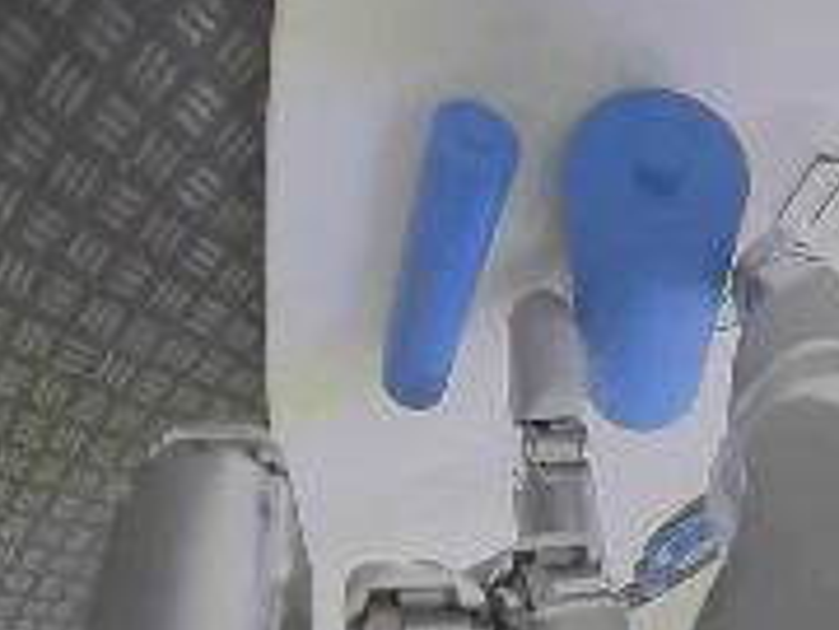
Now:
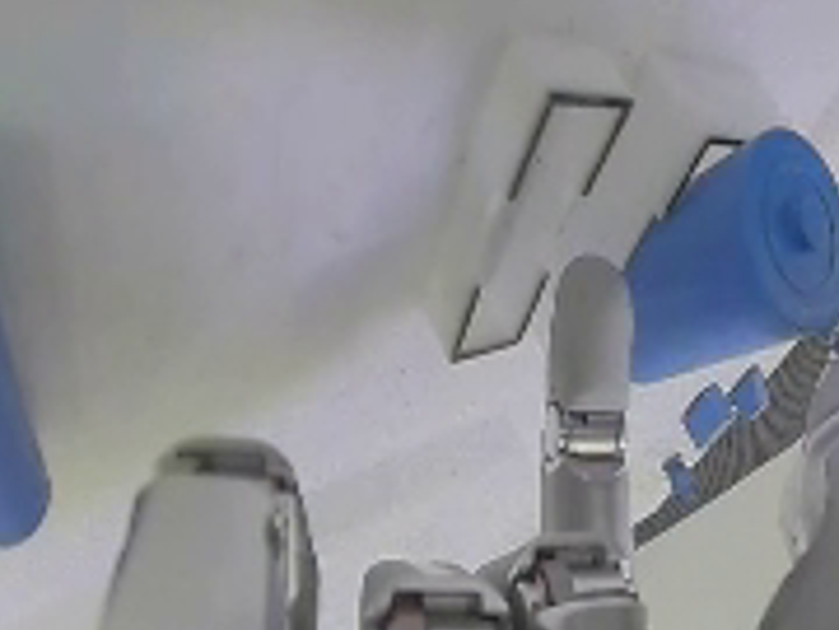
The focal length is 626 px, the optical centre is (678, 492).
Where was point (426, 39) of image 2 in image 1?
[742, 107]
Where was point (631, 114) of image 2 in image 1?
out of view
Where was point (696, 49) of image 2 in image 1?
out of view
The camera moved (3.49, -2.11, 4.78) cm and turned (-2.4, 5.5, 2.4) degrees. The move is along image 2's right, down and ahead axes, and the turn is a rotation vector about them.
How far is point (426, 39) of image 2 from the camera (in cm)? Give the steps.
Same point in image 1: (742, 107)
Lens distortion: too large to triangulate
Depth ~ 7.7 cm
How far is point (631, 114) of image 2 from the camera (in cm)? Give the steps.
Same point in image 1: out of view, so can't triangulate
Depth ~ 9.9 cm
